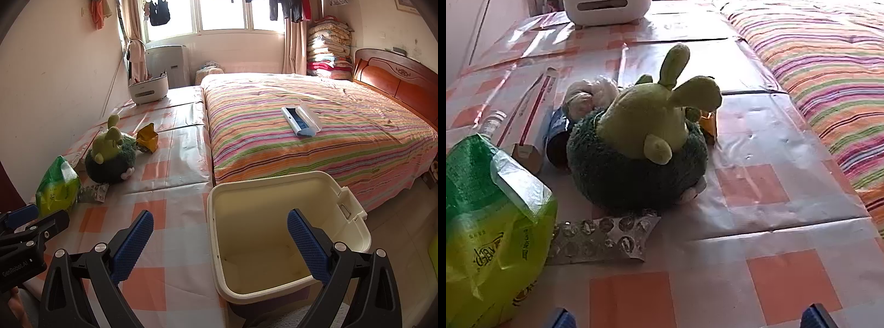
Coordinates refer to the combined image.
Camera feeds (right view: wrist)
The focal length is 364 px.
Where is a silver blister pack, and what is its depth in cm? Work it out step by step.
Location: (601, 237)
Opposite edges: (602, 218), (604, 261)
Size in the image = √((604 - 602)² + (261 - 218)²) = 43 px
True size ≈ 3.2 cm
Depth = focal length × true size / size in the image = 364 × 3.2 / 43 = 27.1 cm
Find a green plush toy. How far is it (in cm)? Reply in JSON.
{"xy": [642, 151], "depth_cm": 24.7}
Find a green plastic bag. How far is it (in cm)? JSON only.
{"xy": [477, 239], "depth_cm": 20.1}
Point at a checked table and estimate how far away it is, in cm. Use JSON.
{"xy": [689, 287], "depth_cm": 24.5}
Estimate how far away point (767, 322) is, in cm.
22.5
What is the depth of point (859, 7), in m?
1.022
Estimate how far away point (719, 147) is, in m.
0.369
